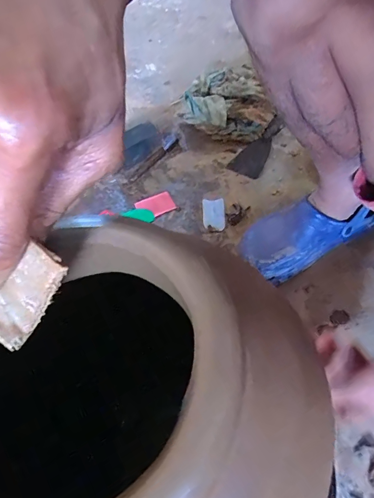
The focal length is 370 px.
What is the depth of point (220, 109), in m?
0.791
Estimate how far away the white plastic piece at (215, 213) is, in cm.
69.5
